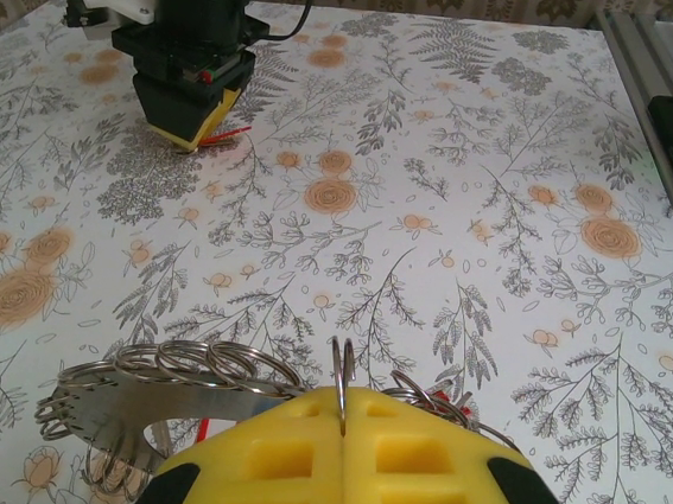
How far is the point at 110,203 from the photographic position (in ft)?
1.140

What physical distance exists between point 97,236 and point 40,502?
17.1cm

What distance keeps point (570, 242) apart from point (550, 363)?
3.97 inches

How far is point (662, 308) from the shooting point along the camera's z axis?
28.6 cm

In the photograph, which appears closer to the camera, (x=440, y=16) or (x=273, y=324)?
(x=273, y=324)

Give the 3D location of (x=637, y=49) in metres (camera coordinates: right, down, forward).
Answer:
(0.336, -0.226, 0.506)

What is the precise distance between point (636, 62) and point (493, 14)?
0.193m

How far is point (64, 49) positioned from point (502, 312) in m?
0.538

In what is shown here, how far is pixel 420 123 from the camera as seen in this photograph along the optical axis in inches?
16.34

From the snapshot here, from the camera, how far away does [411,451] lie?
73 mm

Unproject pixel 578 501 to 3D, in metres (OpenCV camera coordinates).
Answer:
(0.113, 0.116, 0.218)

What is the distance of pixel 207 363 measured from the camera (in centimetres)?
10.4

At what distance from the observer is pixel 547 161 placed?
1.243 feet

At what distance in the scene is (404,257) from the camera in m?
0.313

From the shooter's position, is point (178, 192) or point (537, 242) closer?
point (537, 242)

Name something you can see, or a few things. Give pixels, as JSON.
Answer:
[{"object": "keyring", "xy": [164, 391]}]

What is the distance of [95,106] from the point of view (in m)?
0.434

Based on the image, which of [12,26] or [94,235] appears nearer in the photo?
[94,235]
